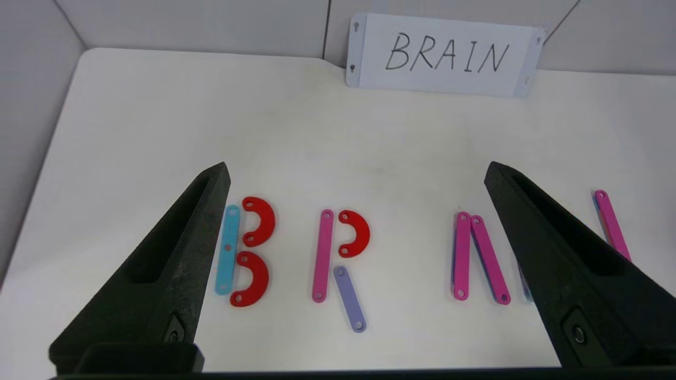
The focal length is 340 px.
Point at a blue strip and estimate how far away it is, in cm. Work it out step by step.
Position in the image: (231, 254)
Edge pixels: (223, 294), (233, 204)
Apparent span = √((233 - 223)² + (294 - 204)²) = 91 px
Real span ≈ 11.8 cm
Distance = focal length × real span / apparent span = 340 × 11.8 / 91 = 44.1 cm
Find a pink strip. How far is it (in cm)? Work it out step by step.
Position in the image: (320, 285)
Edge pixels: (318, 302), (328, 209)
Apparent span = √((328 - 318)² + (302 - 209)²) = 94 px
Real span ≈ 12.8 cm
Distance = focal length × real span / apparent span = 340 × 12.8 / 94 = 46.3 cm
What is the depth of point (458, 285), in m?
0.459
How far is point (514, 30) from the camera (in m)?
0.588
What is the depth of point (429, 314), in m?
0.447
